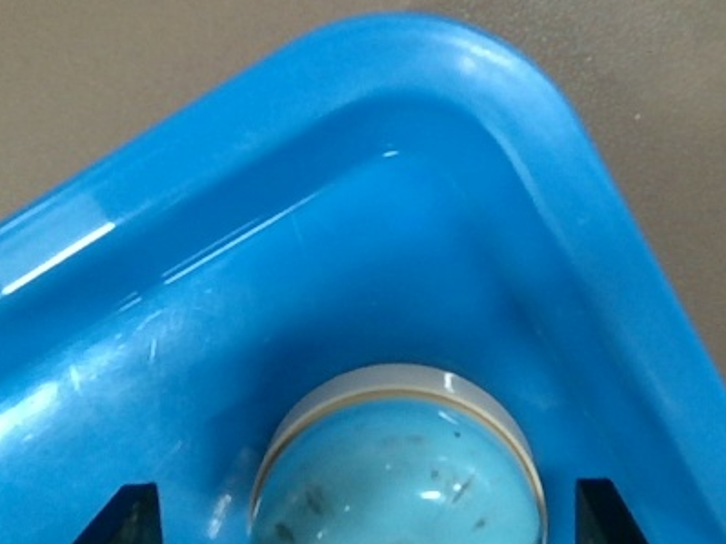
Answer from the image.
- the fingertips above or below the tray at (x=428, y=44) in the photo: below
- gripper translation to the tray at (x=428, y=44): right 13 millimetres, up 97 millimetres and back 34 millimetres
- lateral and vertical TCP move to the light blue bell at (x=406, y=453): right 9 millimetres and up 24 millimetres
